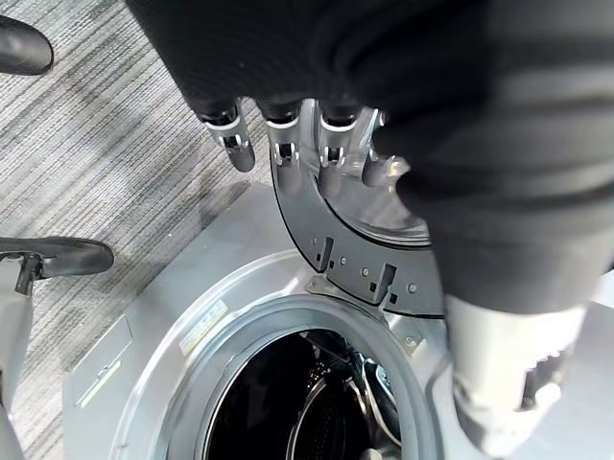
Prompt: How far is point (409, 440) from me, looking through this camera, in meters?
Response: ~0.238 m

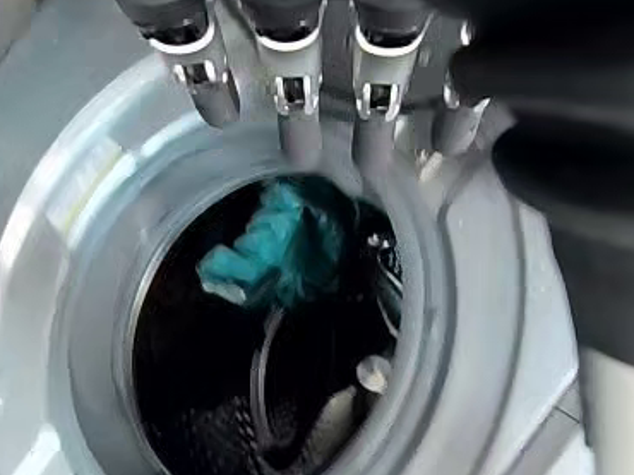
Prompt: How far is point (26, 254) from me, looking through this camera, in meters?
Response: ~0.464 m

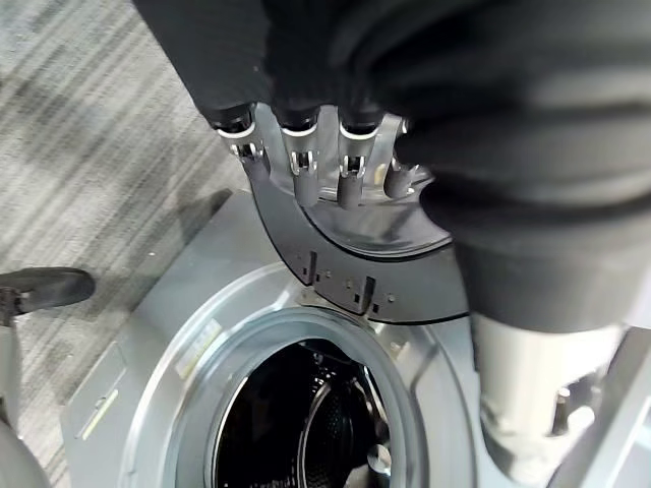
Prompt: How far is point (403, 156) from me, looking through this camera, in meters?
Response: ~0.065 m

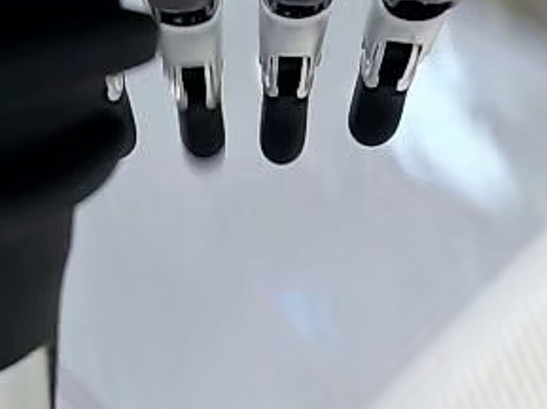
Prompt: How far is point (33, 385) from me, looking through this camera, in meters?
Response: ~0.065 m

